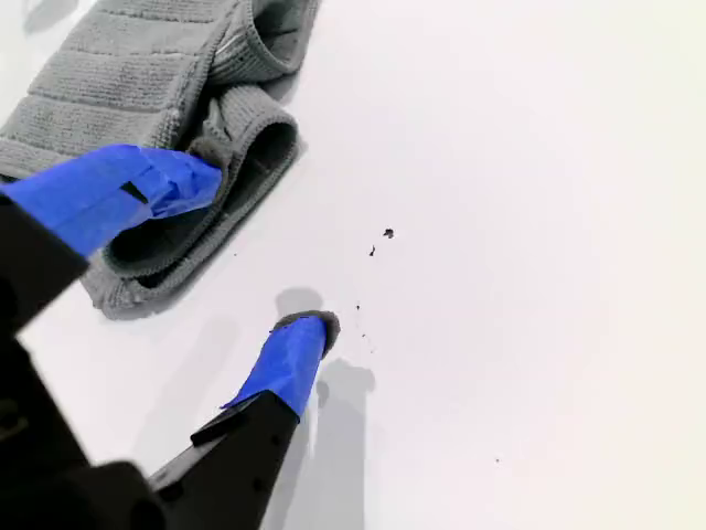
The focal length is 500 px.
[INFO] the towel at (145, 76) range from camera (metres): 0.187
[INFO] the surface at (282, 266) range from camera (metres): 0.171
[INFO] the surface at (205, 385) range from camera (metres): 0.166
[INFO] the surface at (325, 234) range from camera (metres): 0.169
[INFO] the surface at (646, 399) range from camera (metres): 0.115
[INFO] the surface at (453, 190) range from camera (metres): 0.155
